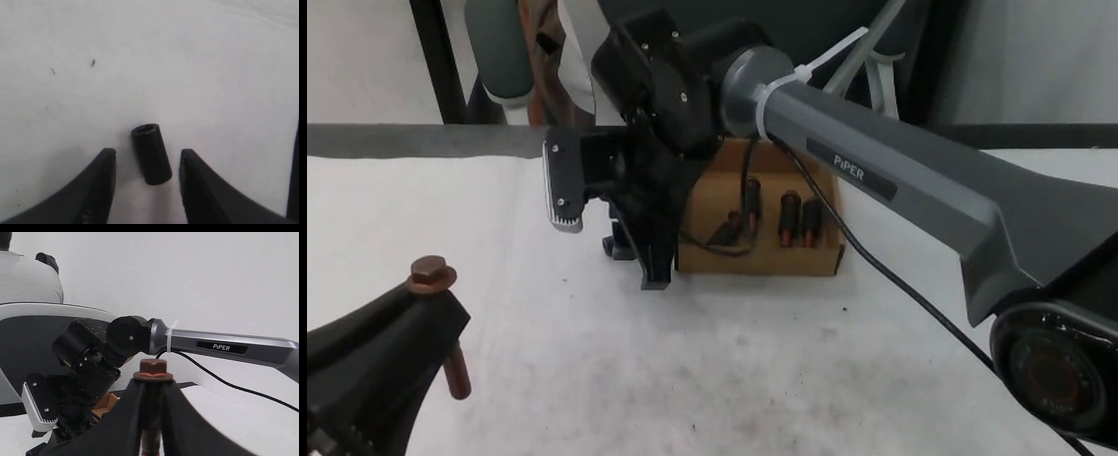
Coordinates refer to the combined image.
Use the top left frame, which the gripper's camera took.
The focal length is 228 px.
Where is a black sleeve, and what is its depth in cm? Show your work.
Location: (152, 156)
Edge pixels: (142, 125), (159, 184)
Size in the image = sqrt((159 - 142)^2 + (184 - 125)^2) = 61 px
Real size ≈ 3.9 cm
Depth = focal length * real size / size in the image = 228 * 3.9 / 61 = 14.6 cm
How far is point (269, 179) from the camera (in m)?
0.204
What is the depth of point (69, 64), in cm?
13.3
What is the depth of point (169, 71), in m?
0.158
